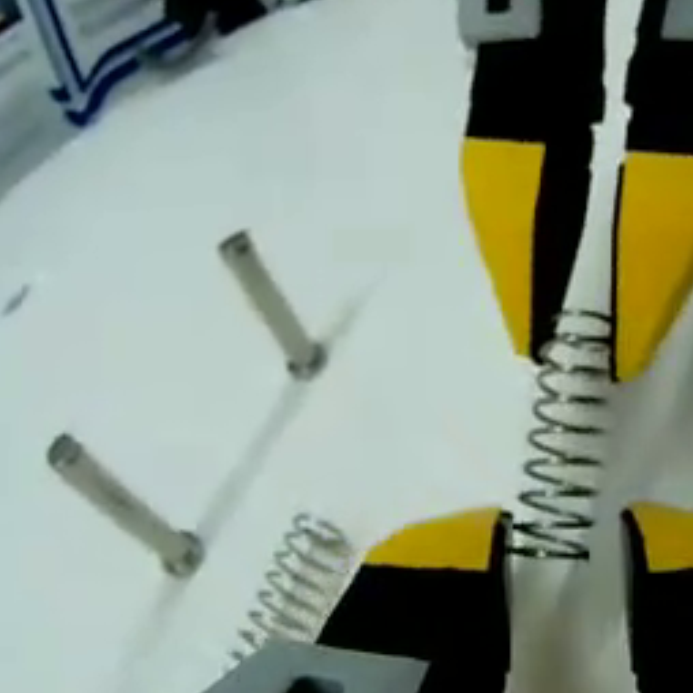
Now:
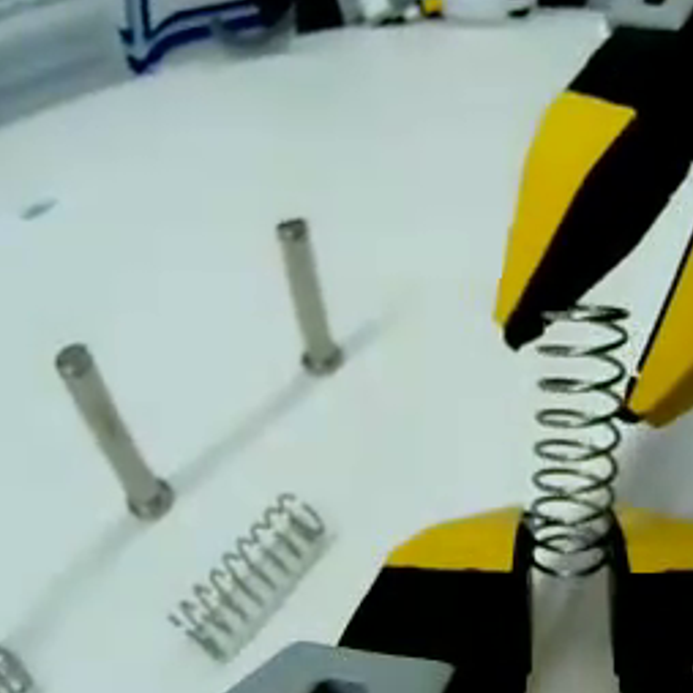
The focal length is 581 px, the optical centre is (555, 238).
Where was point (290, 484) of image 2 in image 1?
[304, 500]
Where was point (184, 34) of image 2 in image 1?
[115, 72]
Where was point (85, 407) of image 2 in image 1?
[88, 491]
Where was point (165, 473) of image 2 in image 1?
[189, 525]
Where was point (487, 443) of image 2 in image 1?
[482, 404]
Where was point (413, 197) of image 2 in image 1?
[362, 166]
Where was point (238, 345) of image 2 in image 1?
[225, 371]
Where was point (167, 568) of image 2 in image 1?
[213, 621]
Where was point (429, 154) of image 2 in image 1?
[370, 116]
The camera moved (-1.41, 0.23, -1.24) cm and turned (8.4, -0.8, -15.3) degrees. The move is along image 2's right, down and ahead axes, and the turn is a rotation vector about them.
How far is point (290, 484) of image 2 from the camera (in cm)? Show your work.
In image 1: (304, 500)
Lens distortion: too large to triangulate
Depth ≈ 15.3 cm
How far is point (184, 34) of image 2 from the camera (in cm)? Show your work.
In image 1: (115, 72)
Lens distortion: too large to triangulate
Depth ≈ 185.0 cm
